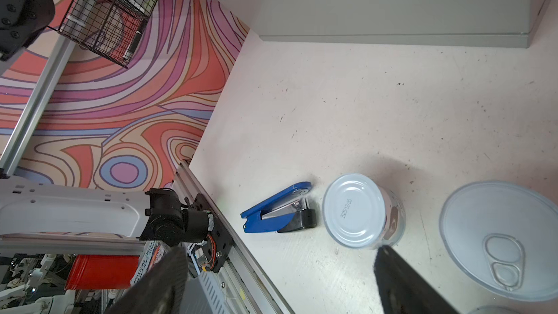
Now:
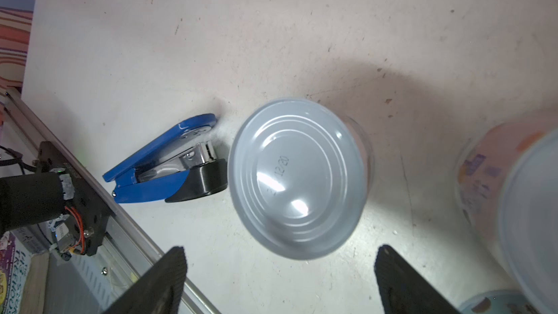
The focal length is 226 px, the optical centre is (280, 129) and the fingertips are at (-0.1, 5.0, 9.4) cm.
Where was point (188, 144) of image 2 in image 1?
[295, 198]
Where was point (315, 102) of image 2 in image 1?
[364, 176]
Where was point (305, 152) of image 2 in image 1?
[360, 198]
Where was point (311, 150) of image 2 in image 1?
[363, 198]
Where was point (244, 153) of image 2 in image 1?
[330, 199]
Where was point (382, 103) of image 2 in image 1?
[408, 183]
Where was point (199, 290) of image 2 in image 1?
[287, 302]
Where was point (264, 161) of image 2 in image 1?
[340, 202]
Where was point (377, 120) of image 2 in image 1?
[406, 193]
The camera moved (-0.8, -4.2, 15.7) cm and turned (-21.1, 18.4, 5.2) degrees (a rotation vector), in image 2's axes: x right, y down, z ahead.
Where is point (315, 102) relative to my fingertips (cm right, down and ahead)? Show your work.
Same point in image 1: (364, 176)
Lens distortion: small
Without the rotation = (364, 176) rotated by (21.1, -18.4, -5.2) degrees = (287, 87)
Parallax in x = 287 - 315 = -28 px
Pixels from centre = 287 - 280 = 7 px
Depth = (focal length * move right - pixels from centre * move ahead) / parallax = (226 * (-0.8) - 7 * 15.7) / (-28) = (-180.8 - 109.9) / (-28) = -290.7 / (-28) = 10.4 cm
Right of the camera = (x - centre x) * depth / focal length = (315 - 280) * 10.4 / 226 = 1.6 cm
Down from the camera = (y - centre y) * depth / focal length = (102 - 129) * 10.4 / 226 = -1.2 cm
Offset = (right, down, depth) - fingertips = (1.6, -1.2, 10.4) - (-0.1, 5.0, 9.4) = (1.7, -6.2, 1.0) cm
Between the fingers? no
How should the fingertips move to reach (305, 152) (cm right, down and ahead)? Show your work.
Same point in image 1: (360, 198)
Lens distortion: small, but non-square pixels can throw off triangulation
Depth ≈ 11.0 cm
Right of the camera = (x - centre x) * depth / focal length = (305 - 280) * 11.0 / 226 = 1.2 cm
Down from the camera = (y - centre y) * depth / focal length = (152 - 129) * 11.0 / 226 = 1.1 cm
Offset = (right, down, depth) - fingertips = (1.2, 1.1, 11.0) - (-0.1, 5.0, 9.4) = (1.3, -3.9, 1.6) cm
Between the fingers? no
